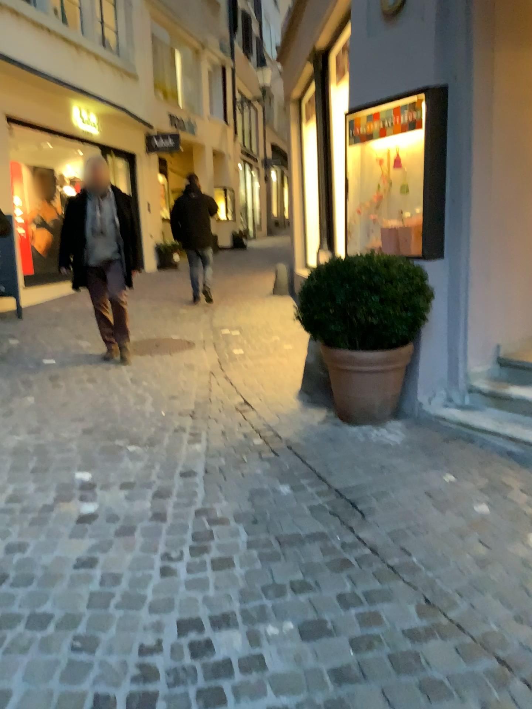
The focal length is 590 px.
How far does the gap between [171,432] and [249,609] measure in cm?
172

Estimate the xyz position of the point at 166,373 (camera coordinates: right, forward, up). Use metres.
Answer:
(-0.80, 4.78, -0.22)

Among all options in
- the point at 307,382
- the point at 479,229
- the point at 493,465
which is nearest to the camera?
the point at 493,465

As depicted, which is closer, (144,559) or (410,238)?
(144,559)

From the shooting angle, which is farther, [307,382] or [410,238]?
[307,382]

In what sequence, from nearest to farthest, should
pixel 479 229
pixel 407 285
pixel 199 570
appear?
pixel 199 570
pixel 407 285
pixel 479 229

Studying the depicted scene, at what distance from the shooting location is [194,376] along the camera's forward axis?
15.4ft

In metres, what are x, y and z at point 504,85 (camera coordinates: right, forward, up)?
(1.46, 3.59, 1.59)

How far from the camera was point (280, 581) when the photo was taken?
205 cm

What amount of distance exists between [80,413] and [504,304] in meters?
2.81

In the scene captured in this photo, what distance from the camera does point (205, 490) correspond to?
2.75m

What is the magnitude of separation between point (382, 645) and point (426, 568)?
0.47 m

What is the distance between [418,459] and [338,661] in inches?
59.9

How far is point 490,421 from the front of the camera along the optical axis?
3.36 m

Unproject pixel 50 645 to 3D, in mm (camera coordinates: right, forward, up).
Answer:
(-642, 1758, -892)

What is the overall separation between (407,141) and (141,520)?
2.74 metres

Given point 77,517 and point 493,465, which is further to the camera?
point 493,465

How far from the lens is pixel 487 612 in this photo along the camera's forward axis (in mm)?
1893

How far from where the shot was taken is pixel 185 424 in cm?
364

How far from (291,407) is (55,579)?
6.84 ft

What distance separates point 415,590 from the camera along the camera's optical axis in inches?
78.7

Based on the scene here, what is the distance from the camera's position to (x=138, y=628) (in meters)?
1.83

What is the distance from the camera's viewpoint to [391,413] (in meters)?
3.60
